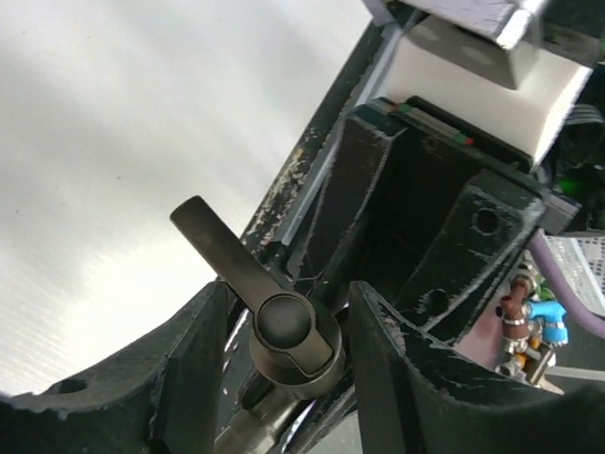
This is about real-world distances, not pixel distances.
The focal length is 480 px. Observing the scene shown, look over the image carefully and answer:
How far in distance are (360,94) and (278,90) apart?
13.3cm

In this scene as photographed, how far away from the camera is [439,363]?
8.4 cm

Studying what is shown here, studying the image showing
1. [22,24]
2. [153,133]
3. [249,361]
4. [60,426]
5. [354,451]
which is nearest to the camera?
[60,426]

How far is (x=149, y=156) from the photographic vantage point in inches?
15.59

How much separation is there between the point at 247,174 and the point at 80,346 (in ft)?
0.694

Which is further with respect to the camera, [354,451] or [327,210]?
[354,451]

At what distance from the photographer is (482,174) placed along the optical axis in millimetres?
148

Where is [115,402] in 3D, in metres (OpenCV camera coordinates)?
(-0.024, 0.022, 0.060)

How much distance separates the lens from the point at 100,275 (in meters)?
0.362

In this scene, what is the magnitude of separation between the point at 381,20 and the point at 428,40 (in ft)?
1.783

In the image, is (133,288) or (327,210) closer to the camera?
(327,210)

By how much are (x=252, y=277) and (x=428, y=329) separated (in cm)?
6.3

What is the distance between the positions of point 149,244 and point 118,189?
5.0cm

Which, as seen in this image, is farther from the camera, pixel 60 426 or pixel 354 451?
pixel 354 451

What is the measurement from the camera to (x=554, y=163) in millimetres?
203

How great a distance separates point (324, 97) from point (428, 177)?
1.314 feet

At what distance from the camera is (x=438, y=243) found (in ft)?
0.512

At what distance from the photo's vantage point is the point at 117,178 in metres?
0.376

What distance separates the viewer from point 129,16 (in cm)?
39.2

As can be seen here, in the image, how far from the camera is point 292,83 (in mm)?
513

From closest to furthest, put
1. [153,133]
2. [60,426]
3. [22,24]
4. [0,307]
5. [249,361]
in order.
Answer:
[60,426] < [0,307] < [22,24] < [153,133] < [249,361]

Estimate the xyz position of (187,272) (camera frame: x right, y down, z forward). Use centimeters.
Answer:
(-10.0, 4.0, 41.2)

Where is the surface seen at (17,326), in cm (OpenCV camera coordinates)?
(-19.6, 6.8, 32.2)
